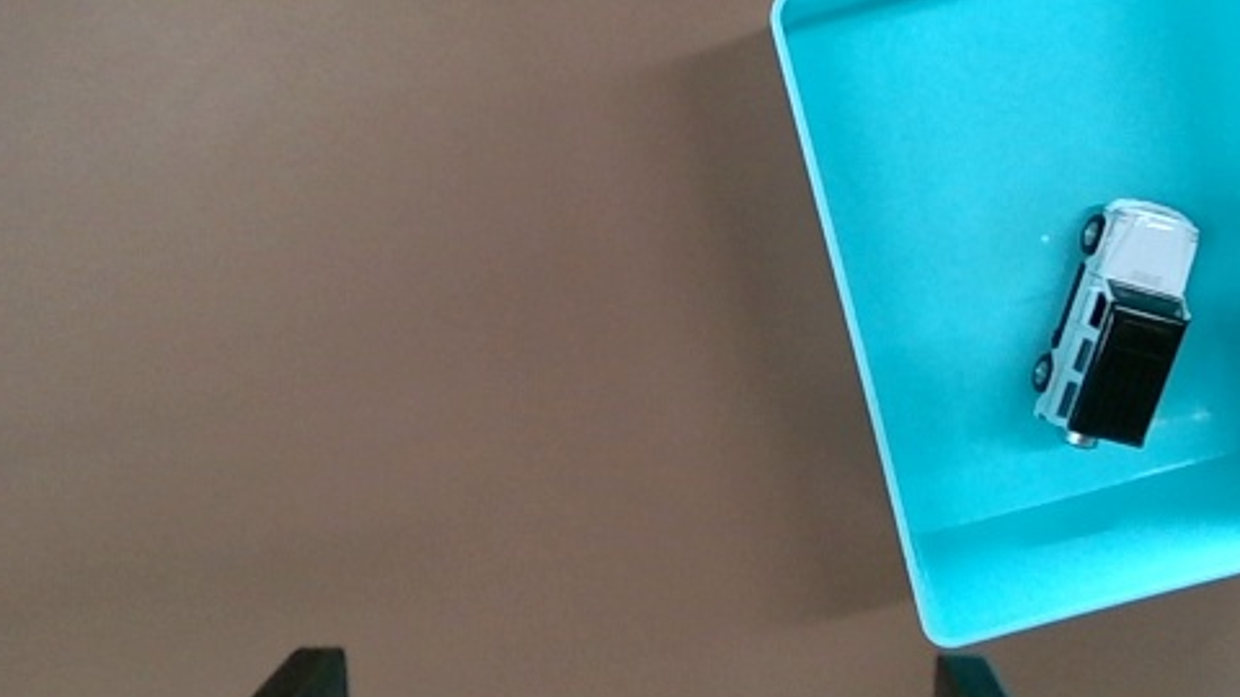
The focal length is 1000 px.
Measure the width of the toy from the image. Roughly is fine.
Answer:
6cm.
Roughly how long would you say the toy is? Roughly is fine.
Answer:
13cm.
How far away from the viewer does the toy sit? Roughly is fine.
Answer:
50cm.
